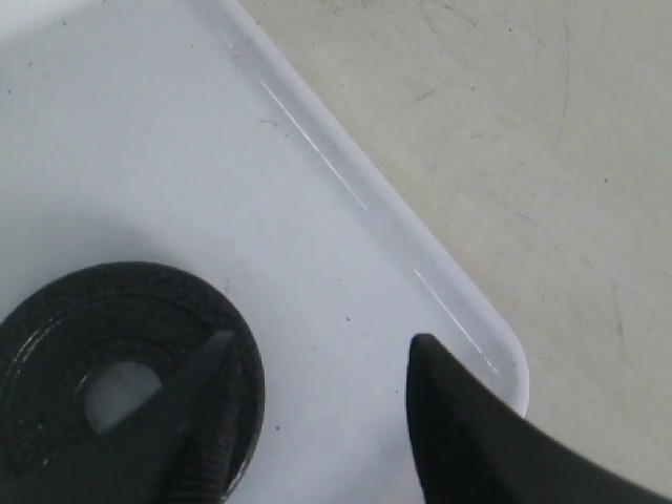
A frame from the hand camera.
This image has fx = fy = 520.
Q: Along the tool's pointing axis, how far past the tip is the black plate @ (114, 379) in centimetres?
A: 5.1
